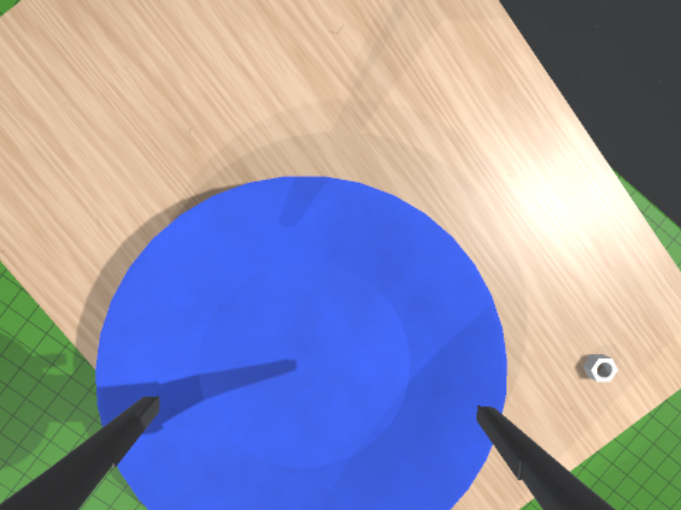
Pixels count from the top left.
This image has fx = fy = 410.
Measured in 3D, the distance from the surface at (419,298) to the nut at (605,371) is eleven centimetres.
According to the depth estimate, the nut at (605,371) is twenty-three centimetres from the camera.
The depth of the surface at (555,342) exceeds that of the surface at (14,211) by three centimetres.
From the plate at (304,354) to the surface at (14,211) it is sixteen centimetres.
